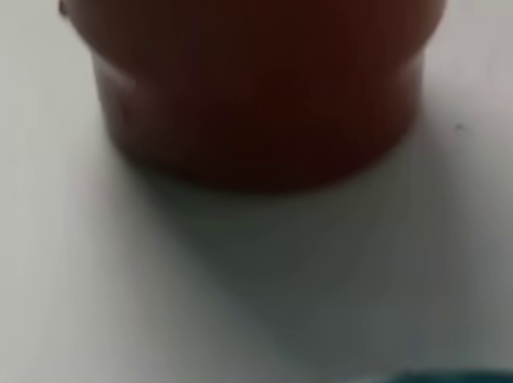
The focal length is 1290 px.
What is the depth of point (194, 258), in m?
0.248
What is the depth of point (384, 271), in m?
0.248
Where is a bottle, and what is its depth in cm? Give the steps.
Position in the image: (256, 1)
Endpoints: (73, 24), (437, 24)
Span in pixels = 437 - 73 = 364 px
True span ≈ 6.9 cm
Depth = focal length · true span / span in pixels = 1290 · 6.9 / 364 = 24.5 cm
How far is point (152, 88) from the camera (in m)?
0.245
